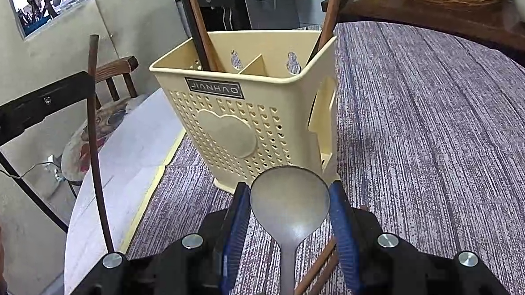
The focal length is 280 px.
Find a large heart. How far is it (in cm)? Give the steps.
Position in the image: (229, 131)
Edges: (203, 110), (254, 150)
Size in pixels = √((254 − 203)² + (150 − 110)²) = 65 px
True size ≈ 5.0 cm
Distance from the camera = focal length × true size / size in pixels = 280 × 5.0 / 65 = 21.5 cm
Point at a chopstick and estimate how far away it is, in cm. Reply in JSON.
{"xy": [323, 256], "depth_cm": 20.7}
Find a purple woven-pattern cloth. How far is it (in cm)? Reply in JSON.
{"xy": [460, 150], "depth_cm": 26.5}
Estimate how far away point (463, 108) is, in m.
0.317
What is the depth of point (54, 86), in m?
0.125
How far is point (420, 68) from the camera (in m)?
0.409
